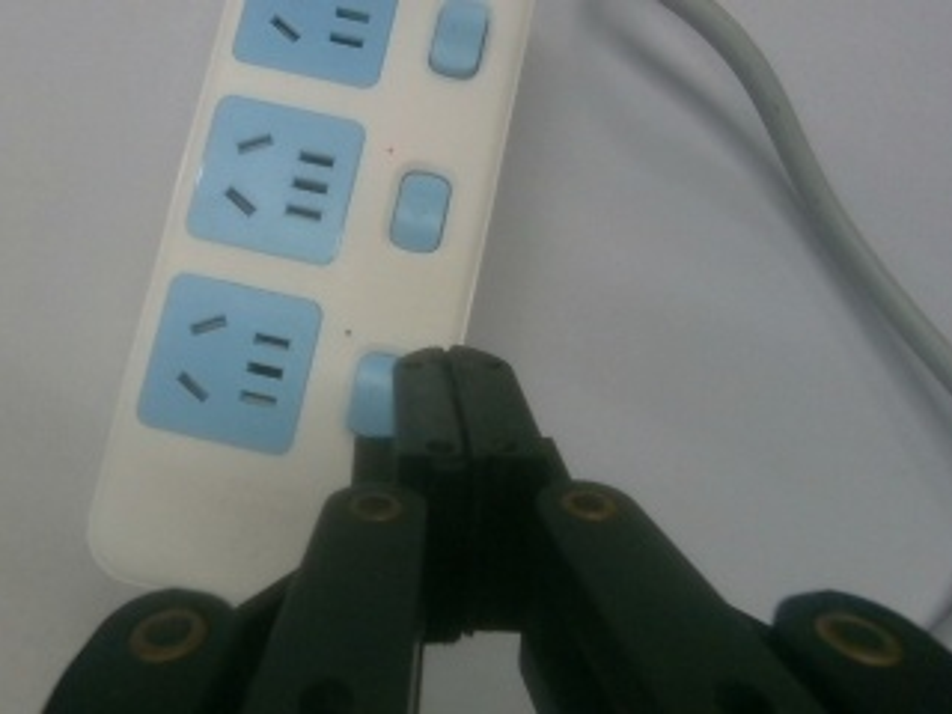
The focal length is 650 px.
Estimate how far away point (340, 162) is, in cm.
14.6
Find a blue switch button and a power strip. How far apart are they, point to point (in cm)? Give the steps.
Blue switch button: pixel (423, 200), depth ≈ 14.5 cm
Power strip: pixel (325, 236), depth ≈ 14.4 cm
Offset across the image ≈ 2.3 cm
Depth offset = 14.5 − 14.4 = 0.1 cm
Straight-line distance = √(offset across the image² + depth offset²) = √(2.3² + 0.1²) = 2.3 cm
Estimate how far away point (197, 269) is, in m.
0.142
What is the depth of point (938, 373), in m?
0.169
